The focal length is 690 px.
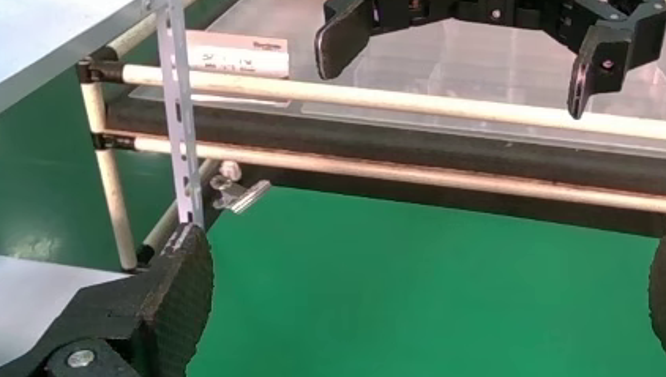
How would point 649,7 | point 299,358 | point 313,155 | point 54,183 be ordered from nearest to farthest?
point 649,7 < point 299,358 < point 313,155 < point 54,183

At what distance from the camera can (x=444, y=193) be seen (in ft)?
3.469

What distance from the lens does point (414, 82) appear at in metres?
1.136

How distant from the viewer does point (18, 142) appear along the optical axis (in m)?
2.611

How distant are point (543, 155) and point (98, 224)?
1602 mm

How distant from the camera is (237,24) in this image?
4.388 feet

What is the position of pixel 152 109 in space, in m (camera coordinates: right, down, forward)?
(-0.287, -0.126, 1.143)

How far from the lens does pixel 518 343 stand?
0.645 meters

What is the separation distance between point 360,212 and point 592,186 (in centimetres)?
36.9

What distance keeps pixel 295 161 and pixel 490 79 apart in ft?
1.189

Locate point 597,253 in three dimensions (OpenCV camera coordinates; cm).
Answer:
(30.1, 7.3, 75.5)

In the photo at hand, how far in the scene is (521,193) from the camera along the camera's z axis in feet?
3.258

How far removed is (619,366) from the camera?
616 mm

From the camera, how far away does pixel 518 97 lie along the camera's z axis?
109.7 cm

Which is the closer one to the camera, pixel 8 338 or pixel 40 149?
pixel 8 338

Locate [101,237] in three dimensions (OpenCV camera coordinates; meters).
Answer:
(-0.695, 0.150, 2.153)

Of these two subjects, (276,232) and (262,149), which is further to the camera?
(262,149)

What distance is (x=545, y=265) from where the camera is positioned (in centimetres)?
73.9

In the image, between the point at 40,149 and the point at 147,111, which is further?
the point at 40,149

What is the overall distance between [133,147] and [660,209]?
2.688ft

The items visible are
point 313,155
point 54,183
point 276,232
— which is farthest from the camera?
point 54,183

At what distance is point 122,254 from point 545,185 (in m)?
0.784

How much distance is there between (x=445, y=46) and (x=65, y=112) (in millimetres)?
1989
